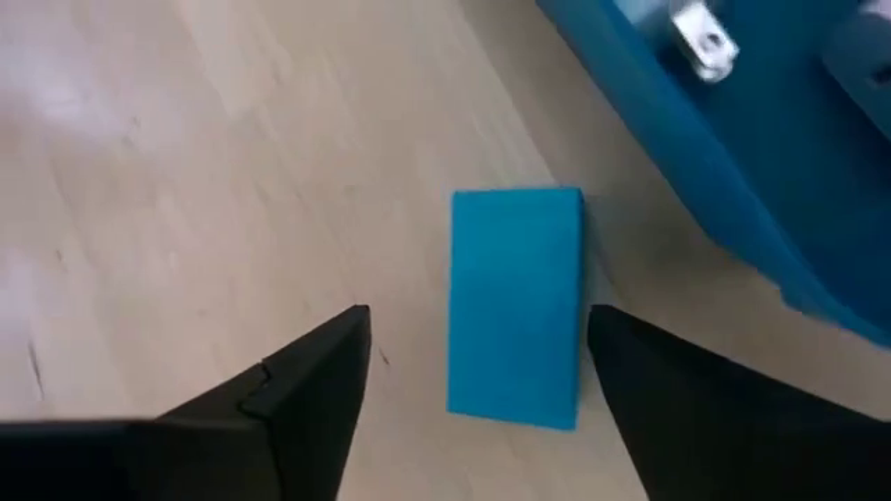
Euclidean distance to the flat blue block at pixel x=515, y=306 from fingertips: 1 centimeter.
